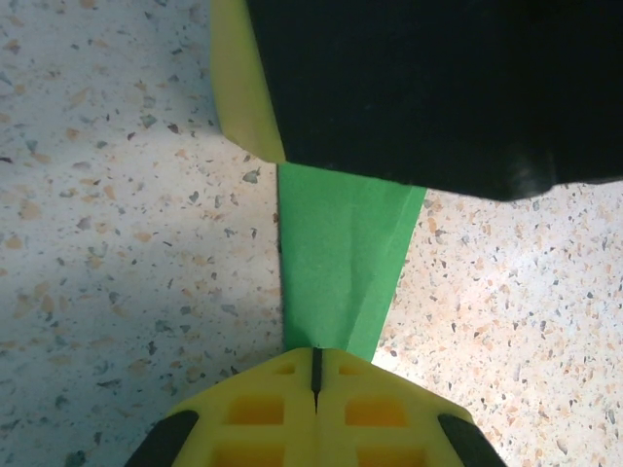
sensor-to-folded green paper at pixel [336, 262] distance (cm):
10
the surface at [22, 215] distance from viewpoint (cm):
8
Distance (the folded green paper at pixel [336, 262], the surface at [393, 424]) (cm):
4
the surface at [187, 417] → the surface at [540, 348] length (cm):
12
the surface at [393, 424] depth value (cm):
7
depth to the surface at [71, 238] (cm):
8
measured depth of the surface at [47, 288] (cm):
8
